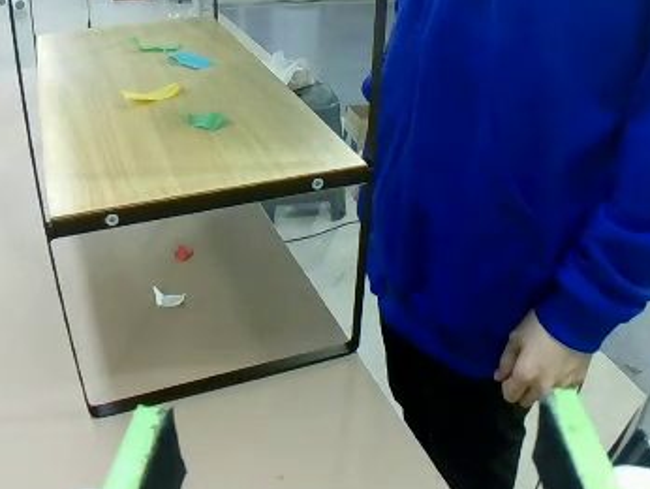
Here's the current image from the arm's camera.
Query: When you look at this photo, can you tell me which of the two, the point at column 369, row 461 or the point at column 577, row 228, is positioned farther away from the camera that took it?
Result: The point at column 577, row 228 is more distant.
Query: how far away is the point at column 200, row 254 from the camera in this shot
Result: Looks like 62.2 centimeters.
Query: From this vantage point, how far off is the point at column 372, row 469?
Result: It's roughly 42.9 centimeters from the lens.
